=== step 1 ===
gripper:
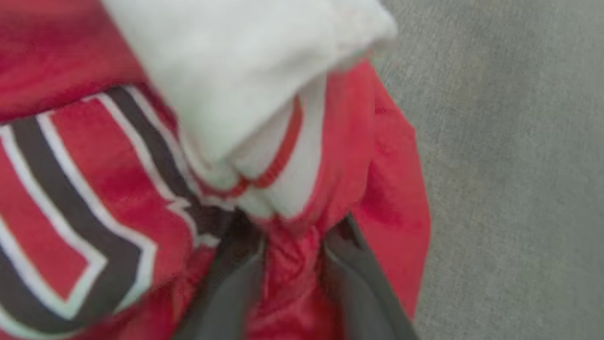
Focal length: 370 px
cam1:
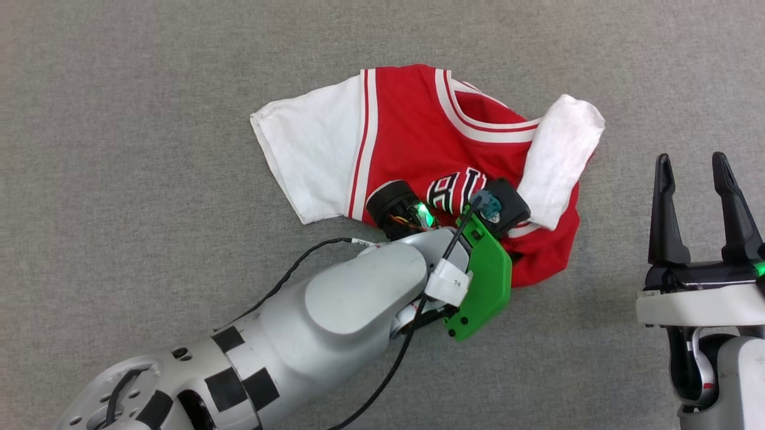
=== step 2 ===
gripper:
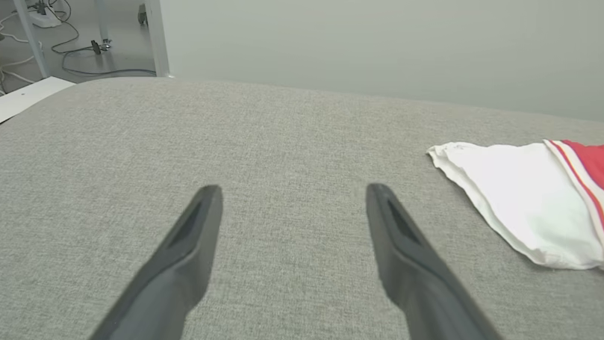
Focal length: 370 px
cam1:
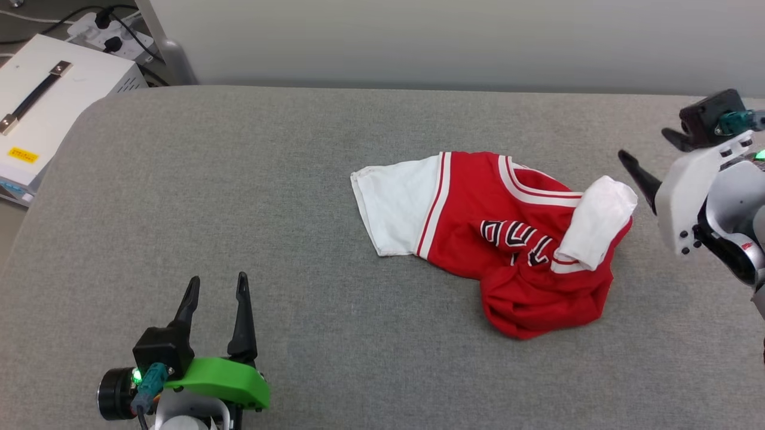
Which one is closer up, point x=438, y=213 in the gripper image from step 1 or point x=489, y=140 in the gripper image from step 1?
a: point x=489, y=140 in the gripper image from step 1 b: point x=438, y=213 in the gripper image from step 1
b: point x=438, y=213 in the gripper image from step 1
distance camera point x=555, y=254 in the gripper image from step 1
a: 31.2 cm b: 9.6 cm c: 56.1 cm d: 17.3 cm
d: 17.3 cm
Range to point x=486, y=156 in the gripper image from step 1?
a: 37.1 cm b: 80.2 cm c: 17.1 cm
c: 17.1 cm
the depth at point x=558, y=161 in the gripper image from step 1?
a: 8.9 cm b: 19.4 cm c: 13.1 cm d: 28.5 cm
b: 19.4 cm
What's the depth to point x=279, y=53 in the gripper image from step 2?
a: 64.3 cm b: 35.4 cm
a: 64.3 cm
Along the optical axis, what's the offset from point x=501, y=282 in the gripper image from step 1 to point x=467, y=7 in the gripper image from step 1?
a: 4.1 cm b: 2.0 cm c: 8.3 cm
a: 4.1 cm
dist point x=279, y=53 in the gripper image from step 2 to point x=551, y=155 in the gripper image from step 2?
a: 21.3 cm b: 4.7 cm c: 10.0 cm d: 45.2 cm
d: 45.2 cm
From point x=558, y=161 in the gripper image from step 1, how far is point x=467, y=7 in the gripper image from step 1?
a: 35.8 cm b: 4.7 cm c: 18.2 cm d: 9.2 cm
d: 9.2 cm
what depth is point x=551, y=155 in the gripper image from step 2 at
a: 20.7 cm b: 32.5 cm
b: 32.5 cm
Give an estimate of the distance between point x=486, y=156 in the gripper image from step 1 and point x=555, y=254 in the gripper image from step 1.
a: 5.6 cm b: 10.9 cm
a: 5.6 cm
